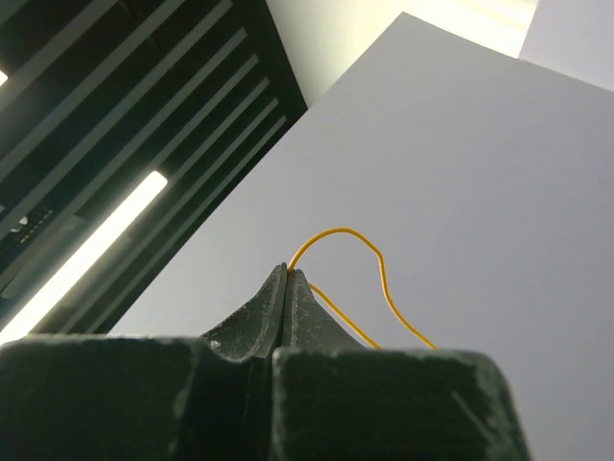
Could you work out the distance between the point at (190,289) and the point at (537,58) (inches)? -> 37.0 inches.
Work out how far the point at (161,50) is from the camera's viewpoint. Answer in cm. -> 143.3 centimetres.
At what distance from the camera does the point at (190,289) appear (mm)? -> 821 millimetres.
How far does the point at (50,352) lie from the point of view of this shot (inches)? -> 1.3 inches.
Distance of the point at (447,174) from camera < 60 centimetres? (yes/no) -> No.
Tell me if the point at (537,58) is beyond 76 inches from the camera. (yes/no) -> No.
